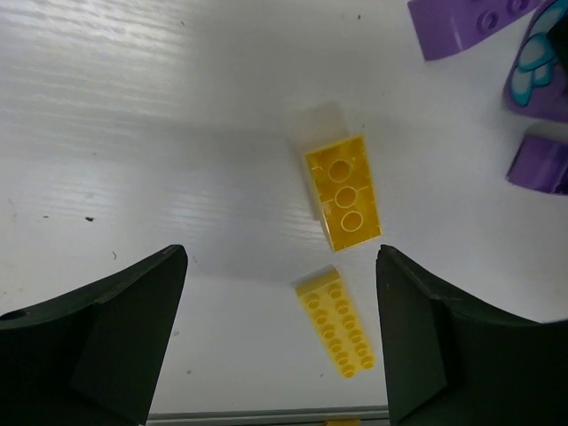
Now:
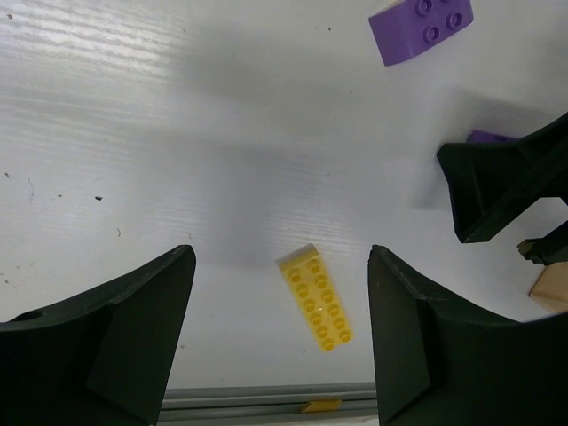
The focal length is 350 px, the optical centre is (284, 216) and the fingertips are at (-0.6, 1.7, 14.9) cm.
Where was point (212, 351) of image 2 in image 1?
[222, 375]
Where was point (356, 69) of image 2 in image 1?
[390, 66]
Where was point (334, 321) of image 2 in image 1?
[355, 347]
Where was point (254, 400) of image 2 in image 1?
[267, 420]
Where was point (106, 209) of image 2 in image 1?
[98, 231]
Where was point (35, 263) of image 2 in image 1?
[23, 288]
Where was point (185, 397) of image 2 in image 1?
[193, 417]
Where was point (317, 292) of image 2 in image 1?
[338, 318]
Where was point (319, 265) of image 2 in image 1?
[340, 290]
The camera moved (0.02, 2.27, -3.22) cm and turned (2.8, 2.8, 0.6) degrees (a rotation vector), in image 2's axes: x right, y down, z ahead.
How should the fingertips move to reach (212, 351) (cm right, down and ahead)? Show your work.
Match in image 1: (222, 375)
Lens distortion: small
With the camera's turn undone = (222, 375) rotated by (-2.8, -2.8, -0.6) degrees = (204, 399)
Parallax in y = 399 - 351 = 48 px
Pixels from centre = 399 - 216 = 183 px
Depth = (focal length * move down - pixels from centre * move ahead) / parallax = (350 * 2.27 - 183 * (-3.22)) / 48 = (794.5 - (-589.26)) / 48 = 1383.76 / 48 = 28.8 cm
Right of the camera = (x - centre x) * depth / focal length = (212 - 284) * 28.8 / 350 = -5.9 cm
Down from the camera = (y - centre y) * depth / focal length = (351 - 216) * 28.8 / 350 = 11.1 cm
Offset = (right, down, depth) - fingertips = (-5.9, 11.1, 28.8) - (-0.6, 1.7, 14.9) = (-5.3, 9.4, 13.9) cm
Would the fingertips close on that exact spot? no
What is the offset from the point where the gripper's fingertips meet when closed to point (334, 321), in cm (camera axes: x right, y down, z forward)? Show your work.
Match in image 1: (355, 347)
Lens distortion: small
With the camera's turn undone = (355, 347) rotated by (-2.8, -2.8, -0.6) degrees = (340, 365)
Parallax in y = 365 - 321 = 44 px
Pixels from centre = 365 - 216 = 149 px
Depth = (focal length * move down - pixels from centre * move ahead) / parallax = (350 * 2.27 - 149 * (-3.22)) / 44 = (794.5 - (-479.78)) / 44 = 1274.28 / 44 = 29.0 cm
Right of the camera = (x - centre x) * depth / focal length = (334 - 284) * 29.0 / 350 = 4.1 cm
Down from the camera = (y - centre y) * depth / focal length = (321 - 216) * 29.0 / 350 = 8.7 cm
Offset = (right, down, depth) - fingertips = (4.1, 8.7, 29.0) - (-0.6, 1.7, 14.9) = (4.7, 7.0, 14.1) cm
Would the fingertips close on that exact spot? no
